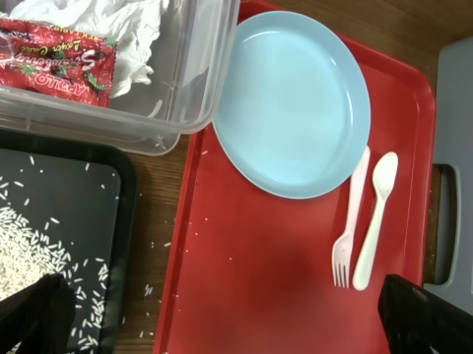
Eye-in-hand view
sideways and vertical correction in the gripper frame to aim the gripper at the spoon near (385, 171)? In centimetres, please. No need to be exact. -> 18 cm right and 8 cm down
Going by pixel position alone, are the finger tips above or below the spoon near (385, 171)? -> below
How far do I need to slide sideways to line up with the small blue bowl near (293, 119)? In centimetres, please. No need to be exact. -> 7 cm right
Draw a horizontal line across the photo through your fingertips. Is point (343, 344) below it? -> yes
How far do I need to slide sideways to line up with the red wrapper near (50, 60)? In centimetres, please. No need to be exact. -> 12 cm left
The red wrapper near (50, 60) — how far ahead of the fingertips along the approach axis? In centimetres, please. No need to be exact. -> 16 cm
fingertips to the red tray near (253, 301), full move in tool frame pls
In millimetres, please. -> 26 mm right, 169 mm down and 152 mm forward
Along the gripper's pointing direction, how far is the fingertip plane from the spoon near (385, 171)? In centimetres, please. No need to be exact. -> 26 cm
